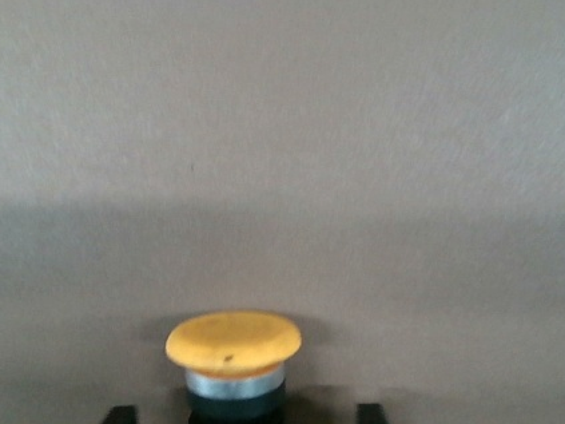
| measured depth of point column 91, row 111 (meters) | 0.153 |
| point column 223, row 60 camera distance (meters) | 0.152 |
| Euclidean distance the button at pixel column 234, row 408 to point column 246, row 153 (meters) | 0.072 |
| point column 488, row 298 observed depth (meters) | 0.153 |
